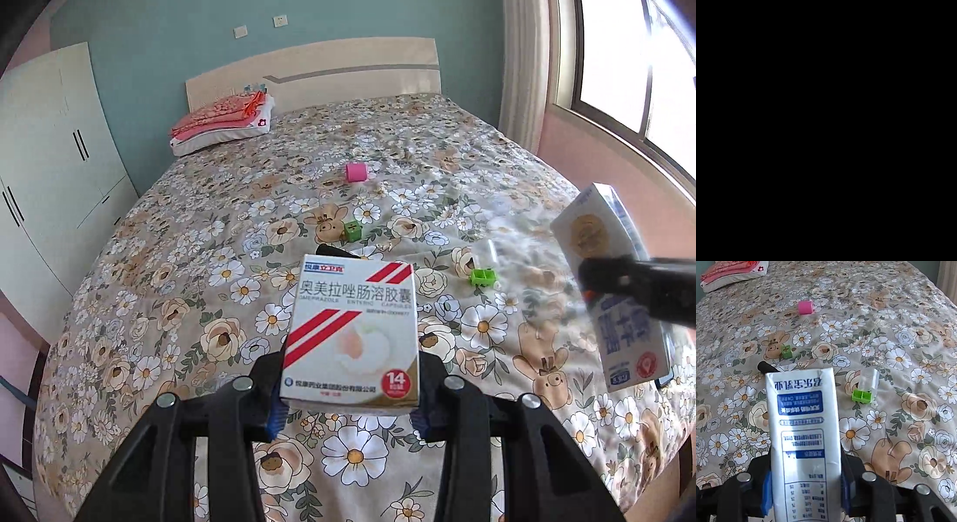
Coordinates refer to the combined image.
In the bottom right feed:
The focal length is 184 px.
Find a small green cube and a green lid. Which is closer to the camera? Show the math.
Small green cube: pixel (787, 351), depth ≈ 54.5 cm
Green lid: pixel (863, 394), depth ≈ 40.8 cm
Depths: 40.8 < 54.5
Answer: green lid
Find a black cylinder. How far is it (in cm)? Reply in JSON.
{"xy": [764, 366], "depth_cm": 51.3}
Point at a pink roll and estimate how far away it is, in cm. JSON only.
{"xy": [806, 308], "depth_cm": 66.6}
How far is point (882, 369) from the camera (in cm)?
45.2
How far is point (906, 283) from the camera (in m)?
0.740
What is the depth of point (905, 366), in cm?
44.8
